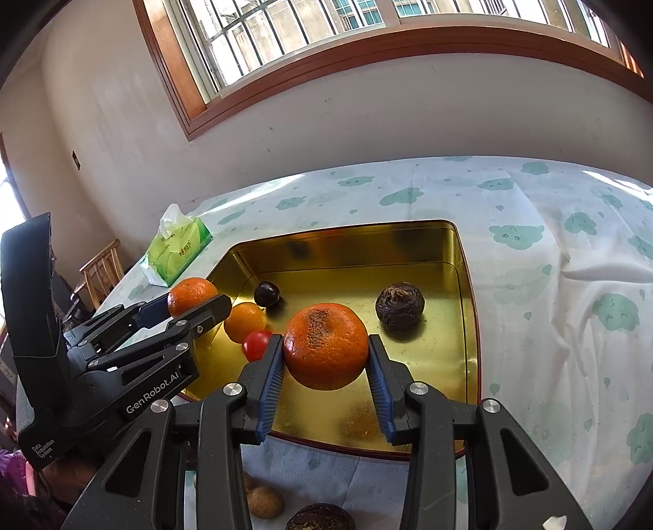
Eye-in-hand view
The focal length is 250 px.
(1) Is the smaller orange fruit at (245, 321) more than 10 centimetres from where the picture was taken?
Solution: Yes
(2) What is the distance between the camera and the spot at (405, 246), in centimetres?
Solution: Approx. 21.8 centimetres
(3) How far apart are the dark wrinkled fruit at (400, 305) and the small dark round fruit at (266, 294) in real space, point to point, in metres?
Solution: Approx. 0.131 metres
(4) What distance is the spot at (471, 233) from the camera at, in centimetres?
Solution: Approx. 23.8 centimetres
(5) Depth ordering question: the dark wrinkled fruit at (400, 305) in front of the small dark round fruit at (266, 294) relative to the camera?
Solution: Yes
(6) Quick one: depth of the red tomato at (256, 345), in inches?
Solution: Approx. 7.4 inches
